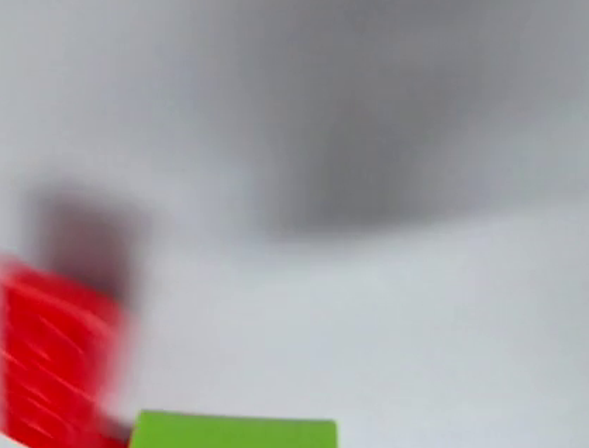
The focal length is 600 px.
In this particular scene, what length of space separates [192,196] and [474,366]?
0.263 ft

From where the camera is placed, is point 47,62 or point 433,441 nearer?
point 47,62

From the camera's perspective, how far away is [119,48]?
0.382ft

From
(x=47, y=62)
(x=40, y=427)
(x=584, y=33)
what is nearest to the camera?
(x=584, y=33)

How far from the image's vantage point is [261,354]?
0.15 m

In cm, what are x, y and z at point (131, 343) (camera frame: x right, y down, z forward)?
(-4.4, 3.2, 15.5)

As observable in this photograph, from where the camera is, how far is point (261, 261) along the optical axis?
0.14 m

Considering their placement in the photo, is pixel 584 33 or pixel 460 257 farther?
pixel 460 257

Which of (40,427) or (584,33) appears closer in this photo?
(584,33)

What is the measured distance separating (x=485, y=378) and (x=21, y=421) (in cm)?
12.5

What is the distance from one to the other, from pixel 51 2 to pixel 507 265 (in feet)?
0.38

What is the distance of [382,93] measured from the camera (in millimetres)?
113

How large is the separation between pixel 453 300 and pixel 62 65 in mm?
102

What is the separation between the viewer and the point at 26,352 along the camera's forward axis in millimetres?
133

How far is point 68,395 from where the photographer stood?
137mm

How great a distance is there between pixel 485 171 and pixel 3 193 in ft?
0.38

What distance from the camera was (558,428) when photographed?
0.480 feet

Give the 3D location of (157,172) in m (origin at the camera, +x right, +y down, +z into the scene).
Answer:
(-0.030, -0.011, 0.129)

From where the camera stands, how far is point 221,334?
0.15 metres

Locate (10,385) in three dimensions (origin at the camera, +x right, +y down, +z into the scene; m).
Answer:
(-0.074, 0.043, 0.139)

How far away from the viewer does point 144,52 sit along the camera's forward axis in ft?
0.38

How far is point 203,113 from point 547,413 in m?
0.12

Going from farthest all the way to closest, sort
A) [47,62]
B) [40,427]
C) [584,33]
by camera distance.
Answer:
[40,427] → [47,62] → [584,33]
